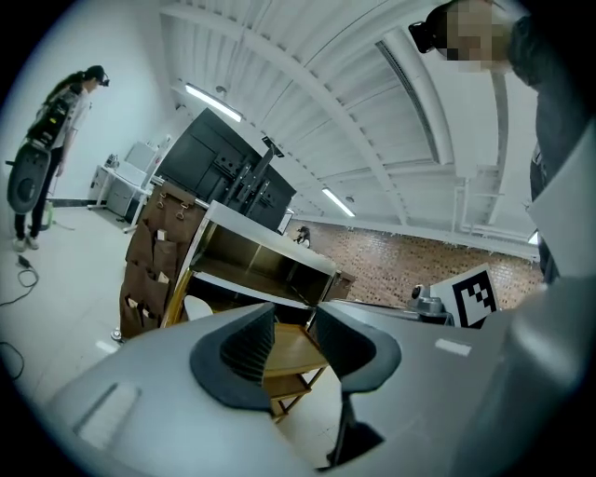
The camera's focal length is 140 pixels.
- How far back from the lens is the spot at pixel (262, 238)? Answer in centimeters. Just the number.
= 59
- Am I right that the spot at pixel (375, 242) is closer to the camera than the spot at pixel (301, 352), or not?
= no
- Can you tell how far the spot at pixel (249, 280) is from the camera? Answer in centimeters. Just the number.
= 74
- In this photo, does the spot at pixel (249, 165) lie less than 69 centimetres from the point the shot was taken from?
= no
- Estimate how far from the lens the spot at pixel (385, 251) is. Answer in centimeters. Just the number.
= 306
